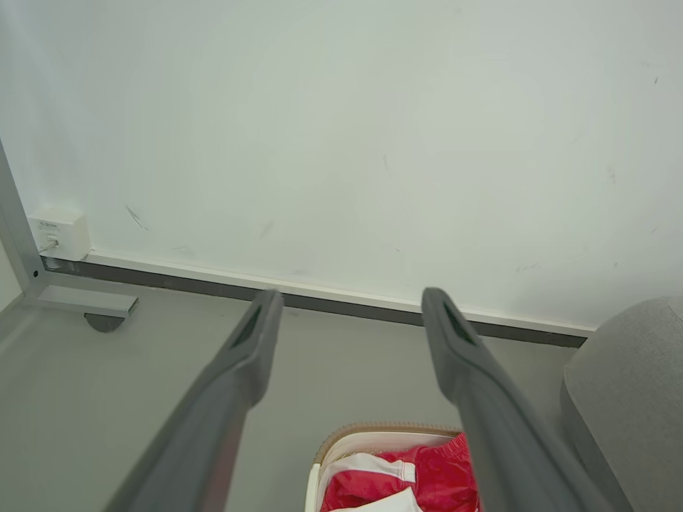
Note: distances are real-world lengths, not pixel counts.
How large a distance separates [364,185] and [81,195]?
56.3 centimetres

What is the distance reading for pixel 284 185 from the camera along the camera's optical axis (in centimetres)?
67.1

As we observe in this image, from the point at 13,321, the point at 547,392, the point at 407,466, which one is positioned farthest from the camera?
the point at 547,392

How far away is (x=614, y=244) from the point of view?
2.385ft

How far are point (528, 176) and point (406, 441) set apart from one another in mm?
518

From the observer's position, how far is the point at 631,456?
0.467m

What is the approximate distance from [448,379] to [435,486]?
1.440ft

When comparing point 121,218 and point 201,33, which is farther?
point 121,218

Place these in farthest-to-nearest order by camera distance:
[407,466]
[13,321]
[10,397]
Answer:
1. [13,321]
2. [10,397]
3. [407,466]

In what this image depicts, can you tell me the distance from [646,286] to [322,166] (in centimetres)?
79.6

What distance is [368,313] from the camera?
0.829 meters

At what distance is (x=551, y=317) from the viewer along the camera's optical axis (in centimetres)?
84.2

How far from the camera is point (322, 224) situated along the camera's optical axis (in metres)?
0.714

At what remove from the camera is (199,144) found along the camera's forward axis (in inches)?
24.91

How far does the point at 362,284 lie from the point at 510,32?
0.529 meters

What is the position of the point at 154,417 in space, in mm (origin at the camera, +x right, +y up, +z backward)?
(-305, -264, -550)

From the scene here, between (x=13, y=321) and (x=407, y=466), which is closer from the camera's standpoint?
(x=407, y=466)

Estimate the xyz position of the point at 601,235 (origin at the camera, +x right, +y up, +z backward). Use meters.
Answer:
(0.548, 0.043, -0.716)

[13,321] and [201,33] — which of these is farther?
[13,321]

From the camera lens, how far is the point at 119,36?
1.779 feet

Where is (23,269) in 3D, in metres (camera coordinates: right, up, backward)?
(-0.547, -0.023, -0.581)

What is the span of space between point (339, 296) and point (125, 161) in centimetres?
50.3

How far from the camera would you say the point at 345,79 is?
57.1 centimetres
